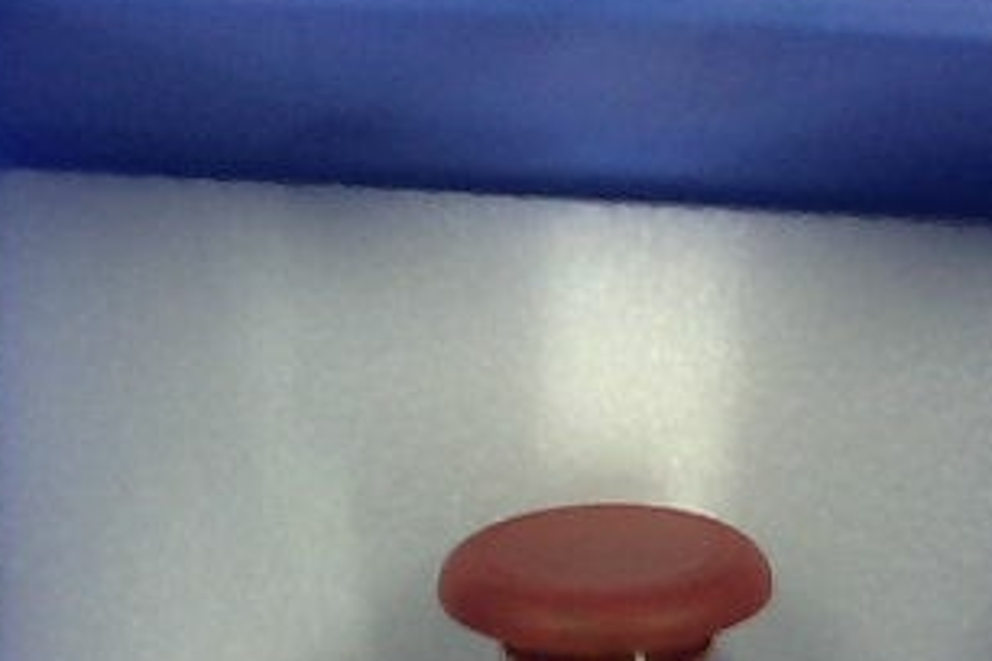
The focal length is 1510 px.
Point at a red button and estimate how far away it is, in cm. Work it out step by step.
Location: (601, 594)
Edges: (439, 592), (769, 592)
Apparent size = 769 - 439 = 330 px
Physical size ~ 4.0 cm
Distance = focal length * physical size / apparent size = 1510 * 4.0 / 330 = 18.3 cm
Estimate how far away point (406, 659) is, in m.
0.198
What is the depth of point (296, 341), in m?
0.191
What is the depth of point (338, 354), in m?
0.191
